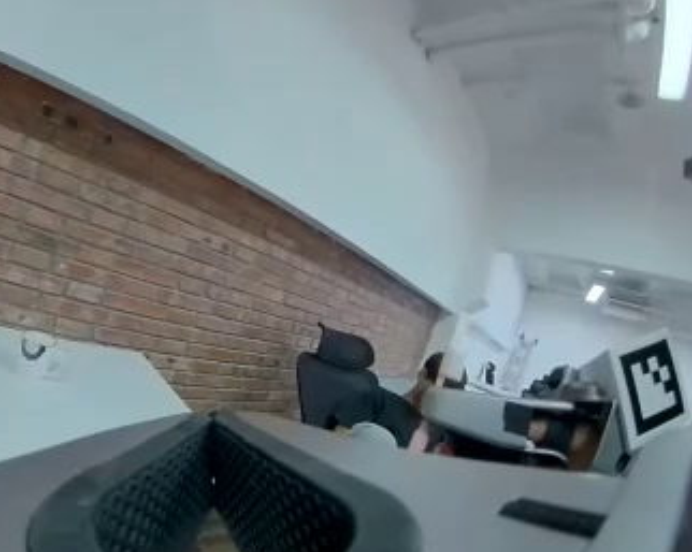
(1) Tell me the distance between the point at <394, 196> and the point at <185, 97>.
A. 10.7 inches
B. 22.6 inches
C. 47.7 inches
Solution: C
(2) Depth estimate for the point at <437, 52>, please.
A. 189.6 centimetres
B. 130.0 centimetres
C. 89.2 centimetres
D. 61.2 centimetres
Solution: A
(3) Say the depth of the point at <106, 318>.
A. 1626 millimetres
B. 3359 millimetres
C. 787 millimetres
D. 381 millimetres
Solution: C
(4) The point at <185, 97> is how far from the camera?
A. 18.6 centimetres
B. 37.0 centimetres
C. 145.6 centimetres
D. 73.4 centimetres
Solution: D
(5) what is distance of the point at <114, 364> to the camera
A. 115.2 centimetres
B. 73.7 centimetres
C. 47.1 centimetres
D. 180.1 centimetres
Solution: B
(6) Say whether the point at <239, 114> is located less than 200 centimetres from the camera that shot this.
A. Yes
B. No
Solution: A
